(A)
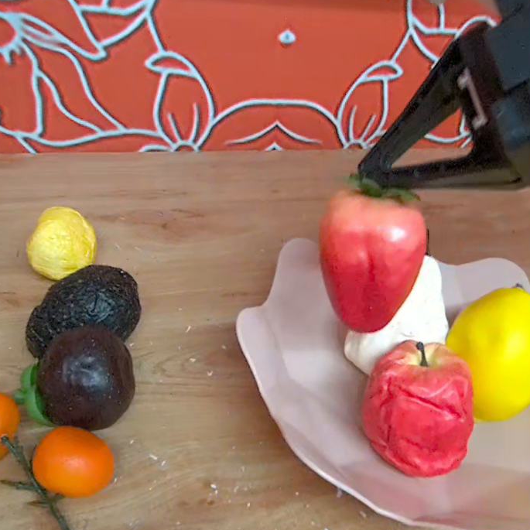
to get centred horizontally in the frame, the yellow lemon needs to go left.
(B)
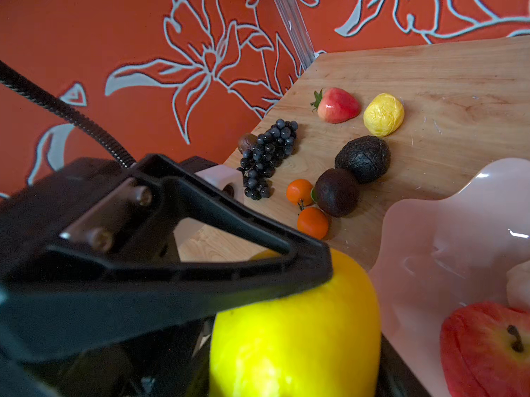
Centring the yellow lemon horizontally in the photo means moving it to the left.
